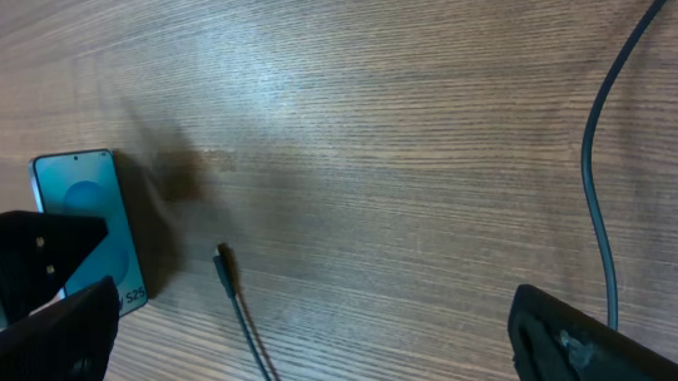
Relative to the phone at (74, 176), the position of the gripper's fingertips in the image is lower.
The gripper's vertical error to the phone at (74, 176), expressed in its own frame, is 8.4 cm down.
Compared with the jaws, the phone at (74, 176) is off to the left.
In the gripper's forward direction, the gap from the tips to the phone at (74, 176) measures 22.3 cm.
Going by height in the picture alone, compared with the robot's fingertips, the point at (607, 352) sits lower.
